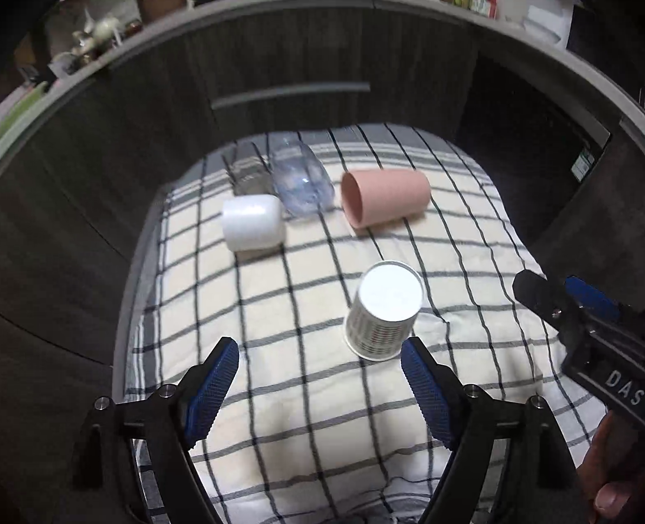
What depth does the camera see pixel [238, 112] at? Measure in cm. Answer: Pixel [238, 112] sits about 79 cm away.
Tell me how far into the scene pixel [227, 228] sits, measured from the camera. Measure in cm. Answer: Somewhere near 26 cm.
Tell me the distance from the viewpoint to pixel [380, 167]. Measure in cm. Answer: That's 39 cm.
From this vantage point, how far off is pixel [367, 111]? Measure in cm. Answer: That's 85 cm.
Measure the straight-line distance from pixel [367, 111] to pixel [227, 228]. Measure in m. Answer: Estimated: 0.85 m.
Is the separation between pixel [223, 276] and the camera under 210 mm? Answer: No
